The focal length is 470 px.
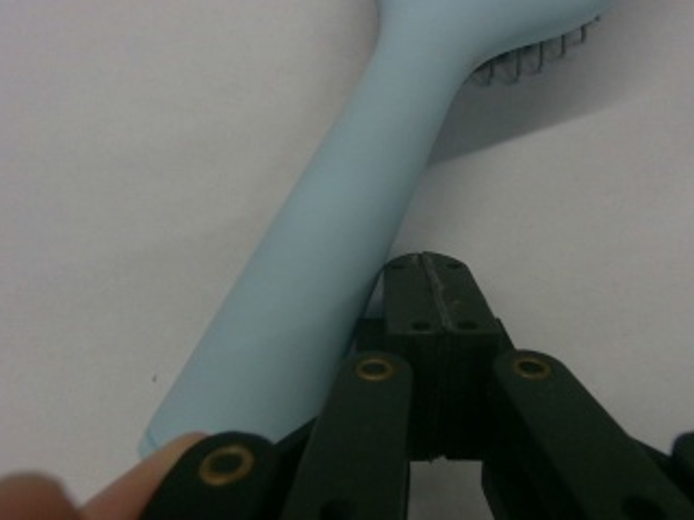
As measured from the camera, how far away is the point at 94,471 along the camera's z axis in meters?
0.107

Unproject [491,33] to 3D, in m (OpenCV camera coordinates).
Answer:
(0.032, -0.051, 0.103)

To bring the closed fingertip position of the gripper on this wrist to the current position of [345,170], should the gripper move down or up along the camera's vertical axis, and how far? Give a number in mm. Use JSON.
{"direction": "up", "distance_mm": 25}

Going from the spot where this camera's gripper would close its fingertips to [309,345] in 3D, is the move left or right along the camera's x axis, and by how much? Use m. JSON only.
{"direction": "left", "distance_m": 0.026}

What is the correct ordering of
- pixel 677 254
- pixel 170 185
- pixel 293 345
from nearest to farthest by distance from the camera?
pixel 293 345, pixel 677 254, pixel 170 185

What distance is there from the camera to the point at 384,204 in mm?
91

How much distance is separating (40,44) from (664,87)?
182 mm

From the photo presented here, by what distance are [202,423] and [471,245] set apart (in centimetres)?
7.0

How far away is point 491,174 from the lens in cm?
11.7

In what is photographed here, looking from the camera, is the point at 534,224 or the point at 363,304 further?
the point at 534,224

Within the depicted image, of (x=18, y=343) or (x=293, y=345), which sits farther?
(x=18, y=343)

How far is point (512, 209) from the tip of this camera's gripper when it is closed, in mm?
29

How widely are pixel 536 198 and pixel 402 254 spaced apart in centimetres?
3.6

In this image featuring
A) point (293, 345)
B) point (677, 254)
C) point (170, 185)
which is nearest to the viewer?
point (293, 345)

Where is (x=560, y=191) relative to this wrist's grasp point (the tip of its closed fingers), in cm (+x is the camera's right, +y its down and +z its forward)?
(3.4, -2.3, 0.1)

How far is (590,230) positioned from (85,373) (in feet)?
0.409

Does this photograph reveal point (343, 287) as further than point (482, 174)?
No

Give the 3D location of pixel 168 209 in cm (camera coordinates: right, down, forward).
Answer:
(-4.6, -1.3, 12.6)

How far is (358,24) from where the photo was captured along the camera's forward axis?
137 mm

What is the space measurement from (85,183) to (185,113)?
0.033 m

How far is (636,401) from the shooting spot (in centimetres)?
9.6

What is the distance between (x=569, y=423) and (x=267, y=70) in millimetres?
120

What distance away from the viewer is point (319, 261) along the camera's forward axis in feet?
0.280

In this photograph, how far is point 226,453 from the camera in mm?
56

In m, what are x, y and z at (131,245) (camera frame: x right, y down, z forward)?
(-0.055, -0.004, 0.124)

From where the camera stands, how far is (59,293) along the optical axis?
0.401ft

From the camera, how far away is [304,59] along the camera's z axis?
0.135 metres
